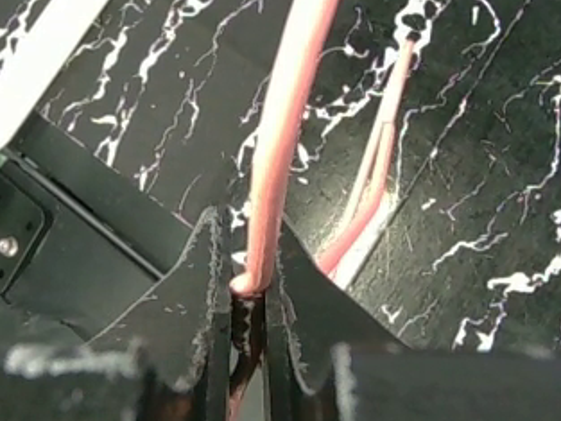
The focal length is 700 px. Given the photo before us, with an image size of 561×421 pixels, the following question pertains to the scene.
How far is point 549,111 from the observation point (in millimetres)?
379

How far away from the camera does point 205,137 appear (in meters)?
0.461

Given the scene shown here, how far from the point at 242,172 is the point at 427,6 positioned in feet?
0.502

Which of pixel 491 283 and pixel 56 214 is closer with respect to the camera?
pixel 491 283

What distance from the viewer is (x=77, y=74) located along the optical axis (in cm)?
51.3

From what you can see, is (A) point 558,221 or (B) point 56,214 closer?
(A) point 558,221

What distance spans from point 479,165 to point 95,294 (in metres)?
0.260

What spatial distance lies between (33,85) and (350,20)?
0.248 m

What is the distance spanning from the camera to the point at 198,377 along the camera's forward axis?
0.072 meters

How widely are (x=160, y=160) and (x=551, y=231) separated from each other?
0.813 ft

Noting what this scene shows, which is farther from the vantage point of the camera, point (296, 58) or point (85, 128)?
point (85, 128)

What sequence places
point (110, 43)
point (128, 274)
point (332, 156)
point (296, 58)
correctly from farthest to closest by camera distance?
point (110, 43), point (128, 274), point (332, 156), point (296, 58)

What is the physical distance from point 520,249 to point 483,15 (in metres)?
0.136

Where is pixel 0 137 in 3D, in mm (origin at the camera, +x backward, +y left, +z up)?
(-522, 212, 56)

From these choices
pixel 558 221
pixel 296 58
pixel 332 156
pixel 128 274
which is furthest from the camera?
pixel 128 274

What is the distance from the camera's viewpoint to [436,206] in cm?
39.5

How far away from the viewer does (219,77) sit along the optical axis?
0.465 meters

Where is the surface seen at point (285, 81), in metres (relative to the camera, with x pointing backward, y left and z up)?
(-0.097, -0.001, 0.018)

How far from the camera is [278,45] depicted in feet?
1.478

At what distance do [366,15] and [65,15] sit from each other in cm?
23.0

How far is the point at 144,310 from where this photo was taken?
9.7cm

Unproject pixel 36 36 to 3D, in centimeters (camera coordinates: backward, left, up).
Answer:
(-51.5, 18.5, 13.1)

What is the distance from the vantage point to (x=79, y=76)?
513 mm
